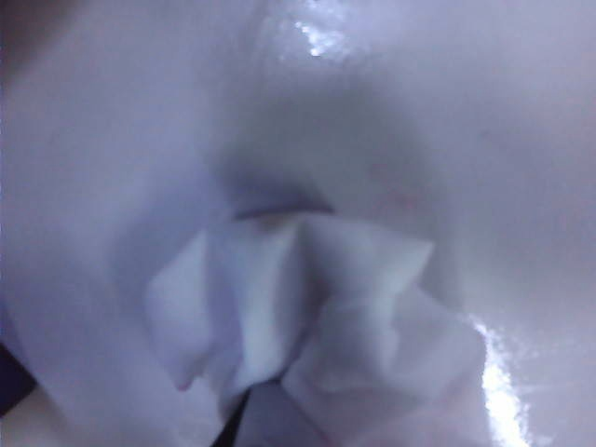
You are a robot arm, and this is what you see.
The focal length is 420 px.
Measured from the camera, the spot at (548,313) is 8.0 cm away.
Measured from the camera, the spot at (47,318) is 10.2 cm away.
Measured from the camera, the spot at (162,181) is 8.4 cm away.
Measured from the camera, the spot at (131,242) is 9.1 cm away.
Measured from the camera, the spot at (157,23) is 7.3 cm away.
